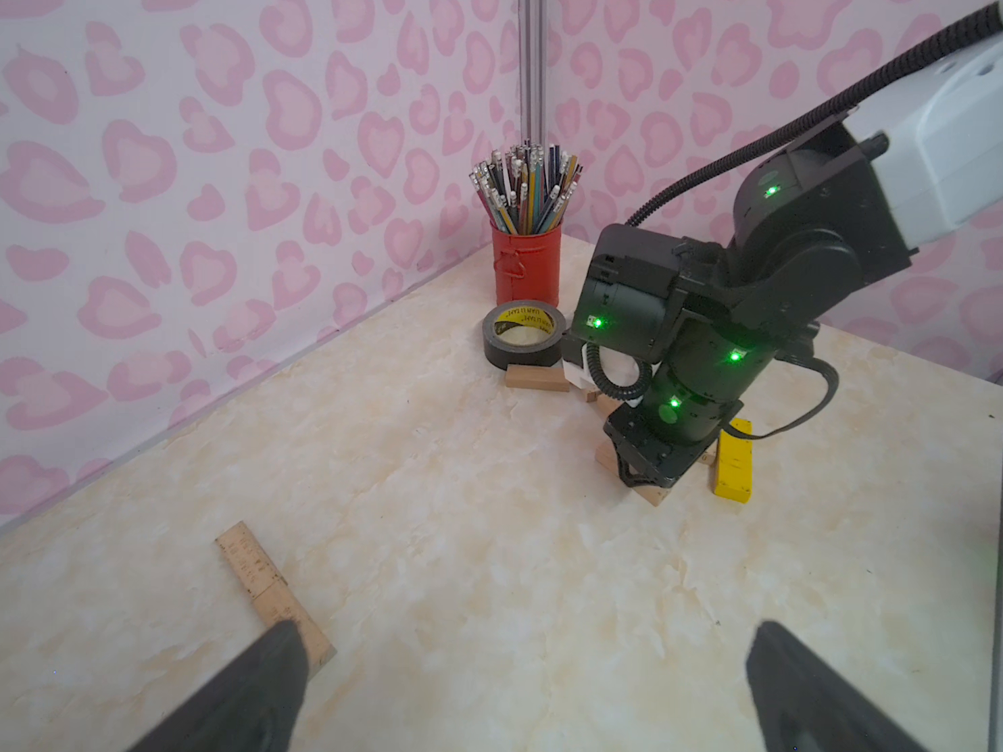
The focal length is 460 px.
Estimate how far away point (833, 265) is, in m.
0.200
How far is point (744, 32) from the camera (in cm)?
56.1
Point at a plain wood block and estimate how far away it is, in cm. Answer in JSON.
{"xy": [542, 378], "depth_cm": 52.2}
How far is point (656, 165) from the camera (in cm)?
70.3
